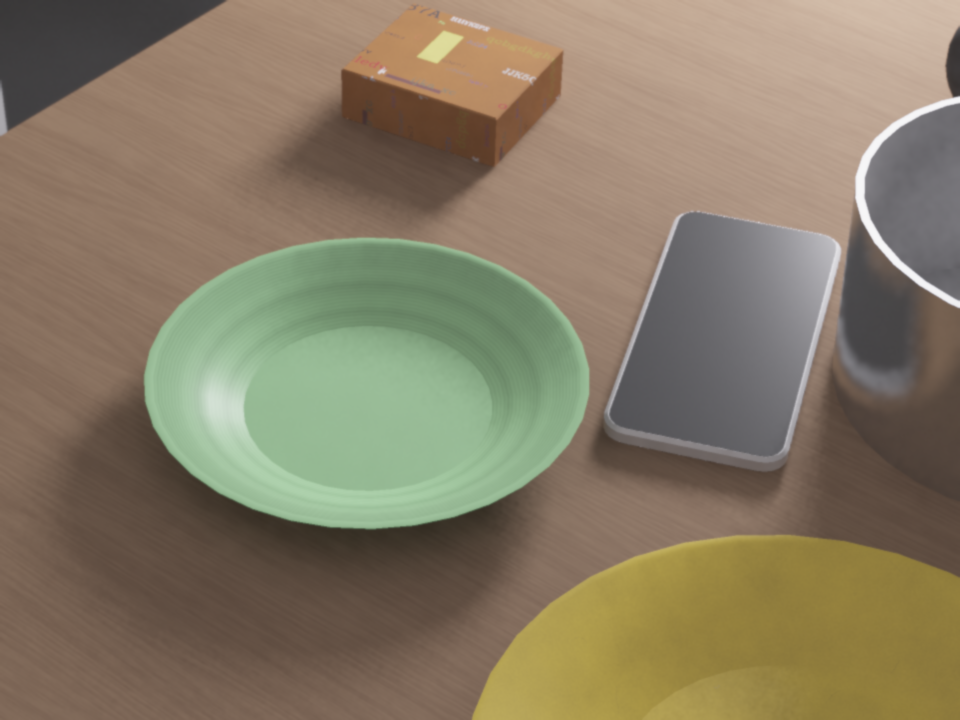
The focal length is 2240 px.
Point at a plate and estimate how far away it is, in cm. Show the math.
Location: (366, 383)
Edges: (145, 383), (588, 383)
Size in the image = 588 - 145 = 443 px
True size: about 18.1 cm
Distance from the camera = focal length * true size / size in the image = 2240 * 18.1 / 443 = 91.5 cm
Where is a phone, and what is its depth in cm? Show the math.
Location: (725, 342)
Edges: (639, 316), (812, 362)
Size in the image = sqrt((812 - 639)^2 + (362 - 316)^2) = 179 px
True size: about 7.8 cm
Distance from the camera = focal length * true size / size in the image = 2240 * 7.8 / 179 = 97.6 cm
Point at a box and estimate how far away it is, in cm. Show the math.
Location: (452, 84)
Edges: (359, 54), (543, 112)
Size in the image = sqrt((543 - 359)^2 + (112 - 54)^2) = 193 px
True size: about 9.4 cm
Distance from the camera = focal length * true size / size in the image = 2240 * 9.4 / 193 = 109.1 cm
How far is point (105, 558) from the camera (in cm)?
86.7
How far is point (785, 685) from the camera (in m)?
0.82
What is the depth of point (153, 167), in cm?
106.6
